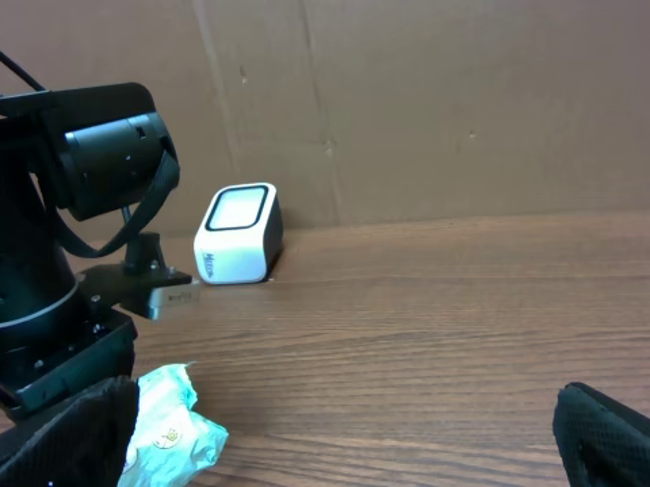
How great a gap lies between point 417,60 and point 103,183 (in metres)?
0.419

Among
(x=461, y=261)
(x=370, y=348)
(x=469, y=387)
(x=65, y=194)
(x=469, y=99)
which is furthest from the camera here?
(x=469, y=99)

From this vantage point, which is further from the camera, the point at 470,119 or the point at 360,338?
the point at 470,119

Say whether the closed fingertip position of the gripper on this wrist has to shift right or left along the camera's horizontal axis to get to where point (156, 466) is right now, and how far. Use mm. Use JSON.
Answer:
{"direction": "left", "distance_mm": 75}

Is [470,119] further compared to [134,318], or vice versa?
[470,119]

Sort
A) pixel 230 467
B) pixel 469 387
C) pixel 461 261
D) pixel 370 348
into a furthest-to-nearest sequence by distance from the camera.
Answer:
1. pixel 461 261
2. pixel 370 348
3. pixel 469 387
4. pixel 230 467

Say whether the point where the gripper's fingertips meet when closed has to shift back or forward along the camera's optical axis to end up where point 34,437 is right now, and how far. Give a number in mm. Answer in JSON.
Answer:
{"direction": "back", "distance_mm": 25}

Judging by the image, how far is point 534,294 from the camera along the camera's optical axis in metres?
0.419

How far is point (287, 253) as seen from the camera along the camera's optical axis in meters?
0.598

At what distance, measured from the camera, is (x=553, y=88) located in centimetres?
50.3

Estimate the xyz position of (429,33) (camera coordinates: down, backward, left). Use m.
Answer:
(-0.249, -0.511, -0.125)

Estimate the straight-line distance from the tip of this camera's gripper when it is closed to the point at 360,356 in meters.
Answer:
0.298

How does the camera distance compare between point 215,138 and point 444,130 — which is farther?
point 215,138

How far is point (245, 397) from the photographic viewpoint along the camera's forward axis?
363 millimetres

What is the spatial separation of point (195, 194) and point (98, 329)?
0.467 m

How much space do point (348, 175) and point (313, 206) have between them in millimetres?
74

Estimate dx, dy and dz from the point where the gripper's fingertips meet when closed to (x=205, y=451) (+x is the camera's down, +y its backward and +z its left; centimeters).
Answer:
(5.6, -9.9, 5.7)

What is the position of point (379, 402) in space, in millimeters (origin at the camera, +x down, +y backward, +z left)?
(121, -332, -42)

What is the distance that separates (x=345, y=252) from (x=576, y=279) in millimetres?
268

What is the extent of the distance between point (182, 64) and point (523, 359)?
1.814 feet

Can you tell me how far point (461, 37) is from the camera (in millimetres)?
504

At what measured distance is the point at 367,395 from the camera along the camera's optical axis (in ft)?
1.116

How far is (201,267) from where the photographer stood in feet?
1.769

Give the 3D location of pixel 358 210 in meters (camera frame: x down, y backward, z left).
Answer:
(-0.048, -0.637, -0.049)

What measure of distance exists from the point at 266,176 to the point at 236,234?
0.154 metres

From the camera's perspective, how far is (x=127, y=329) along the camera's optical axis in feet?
0.832

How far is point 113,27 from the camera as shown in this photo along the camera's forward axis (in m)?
0.605
